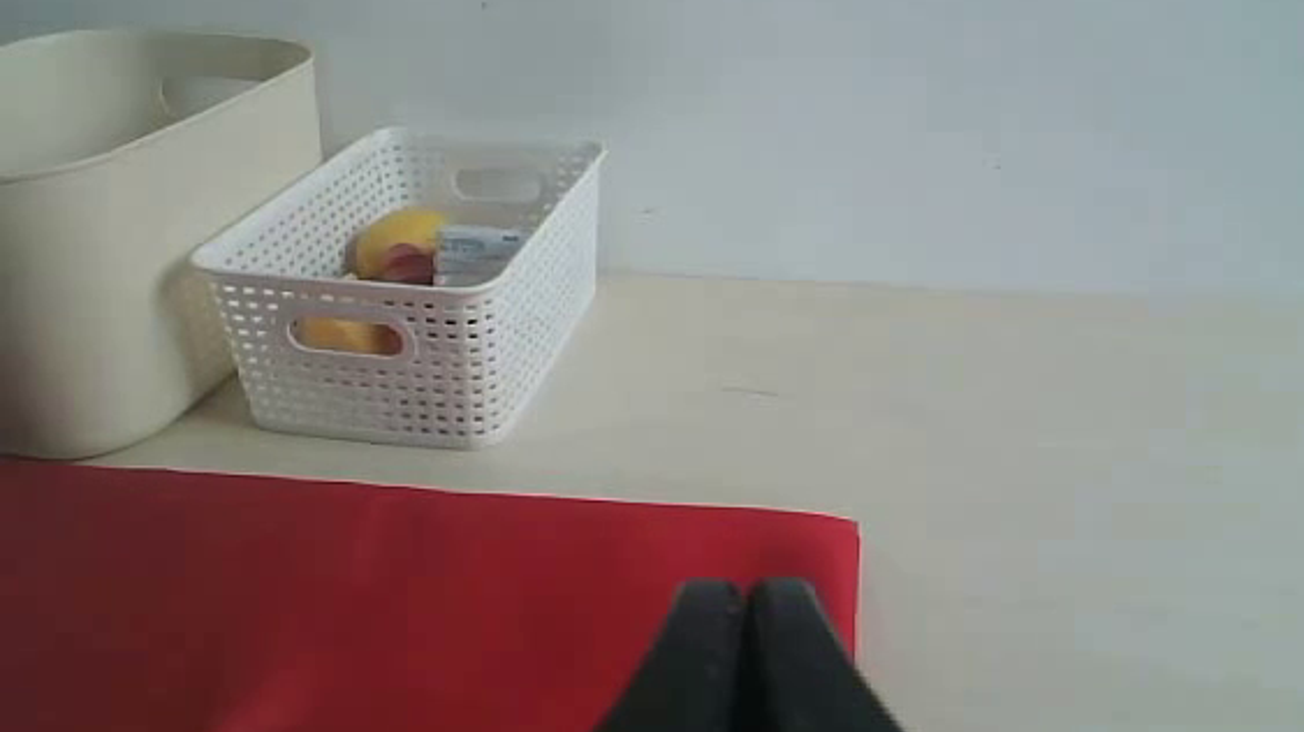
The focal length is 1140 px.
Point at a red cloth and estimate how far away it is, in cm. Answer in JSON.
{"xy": [286, 693], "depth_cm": 39.8}
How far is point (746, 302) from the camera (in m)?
0.688
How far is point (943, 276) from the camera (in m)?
0.704
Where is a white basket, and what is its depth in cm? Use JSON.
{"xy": [480, 346], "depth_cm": 51.7}
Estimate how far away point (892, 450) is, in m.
0.550
